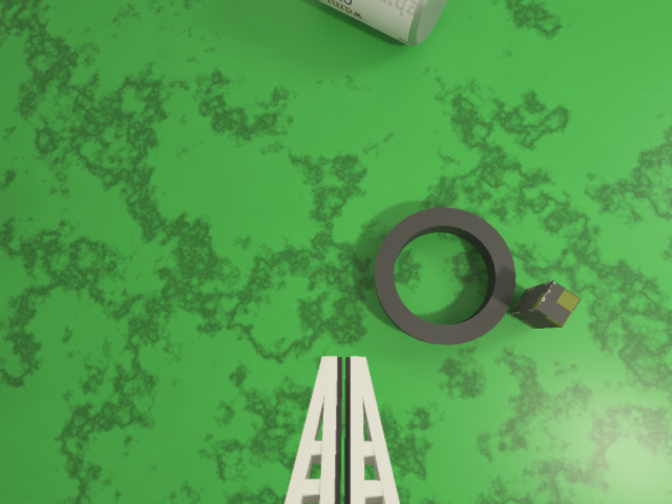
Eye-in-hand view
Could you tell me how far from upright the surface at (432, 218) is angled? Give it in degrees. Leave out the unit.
90
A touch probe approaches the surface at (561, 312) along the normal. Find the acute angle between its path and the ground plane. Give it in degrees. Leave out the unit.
90
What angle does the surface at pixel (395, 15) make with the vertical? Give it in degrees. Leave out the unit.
21
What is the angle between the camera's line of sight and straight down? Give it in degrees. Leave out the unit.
12
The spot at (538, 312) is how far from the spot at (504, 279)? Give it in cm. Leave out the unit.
4
